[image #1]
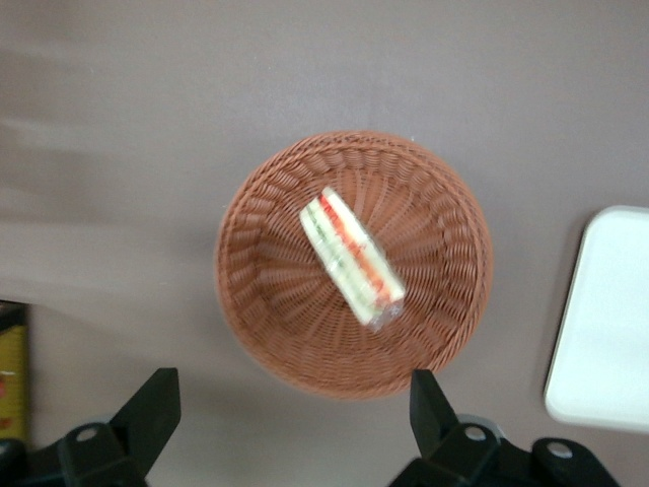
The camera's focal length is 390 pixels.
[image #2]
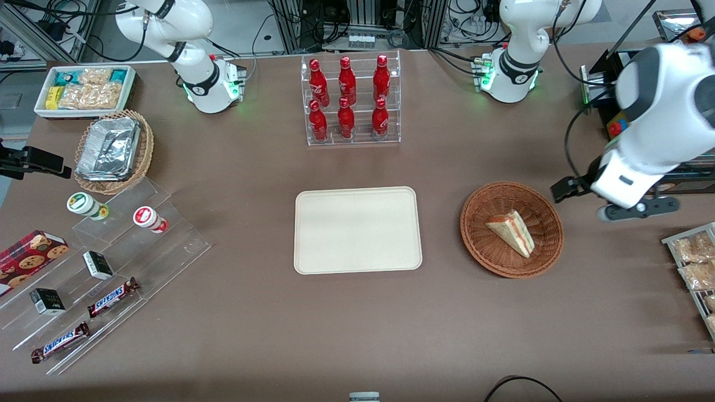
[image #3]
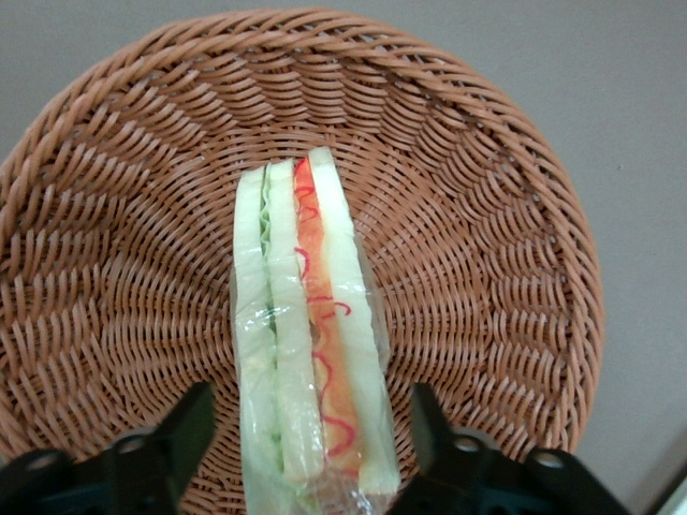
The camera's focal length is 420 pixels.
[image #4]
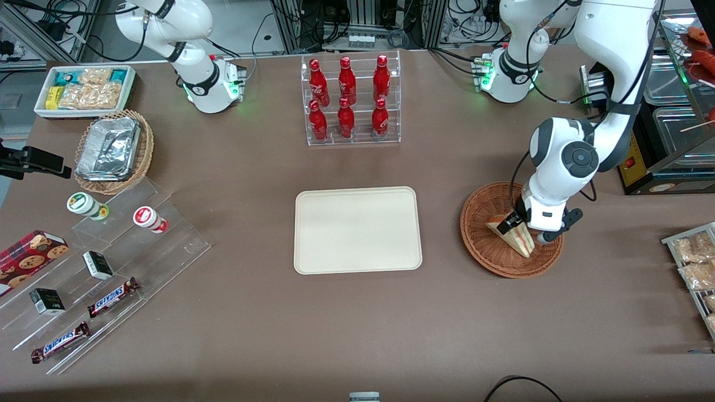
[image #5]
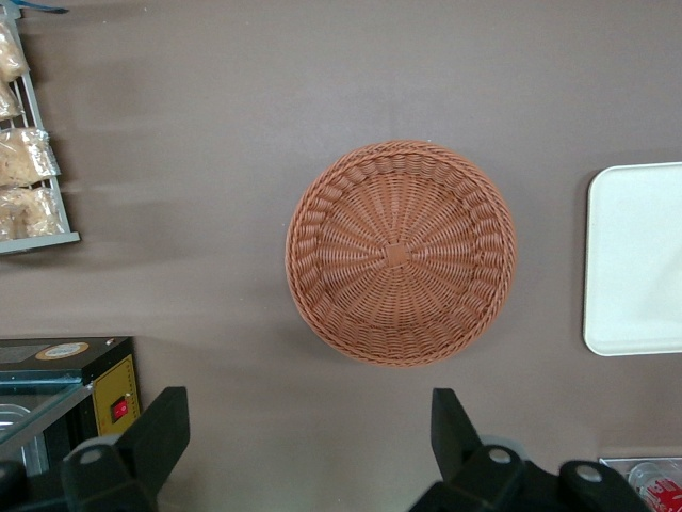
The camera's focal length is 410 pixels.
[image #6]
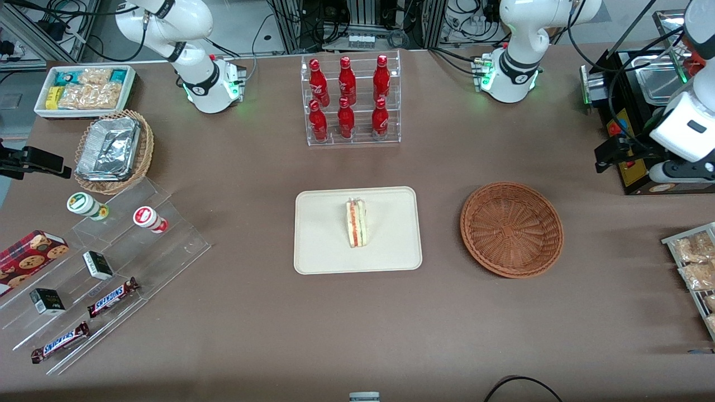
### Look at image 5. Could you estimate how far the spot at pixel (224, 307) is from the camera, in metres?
0.604m

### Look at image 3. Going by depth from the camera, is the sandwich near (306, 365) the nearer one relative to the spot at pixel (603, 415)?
yes

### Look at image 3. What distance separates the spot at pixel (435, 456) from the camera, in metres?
0.110m

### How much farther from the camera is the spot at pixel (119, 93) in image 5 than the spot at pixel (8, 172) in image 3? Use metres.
0.380m

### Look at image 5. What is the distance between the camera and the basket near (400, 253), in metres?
0.567m

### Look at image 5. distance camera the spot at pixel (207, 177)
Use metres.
0.572m

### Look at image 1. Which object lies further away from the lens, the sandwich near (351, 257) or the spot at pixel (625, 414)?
the spot at pixel (625, 414)

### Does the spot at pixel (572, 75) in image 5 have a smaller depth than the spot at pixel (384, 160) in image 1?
no

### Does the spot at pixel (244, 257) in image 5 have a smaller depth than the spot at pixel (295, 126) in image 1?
no

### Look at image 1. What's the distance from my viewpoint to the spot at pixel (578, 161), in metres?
0.438m

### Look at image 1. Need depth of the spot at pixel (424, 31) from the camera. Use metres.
0.418m

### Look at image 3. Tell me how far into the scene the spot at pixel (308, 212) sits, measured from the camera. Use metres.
0.167m

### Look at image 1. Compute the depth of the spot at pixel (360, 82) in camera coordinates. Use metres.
0.430m

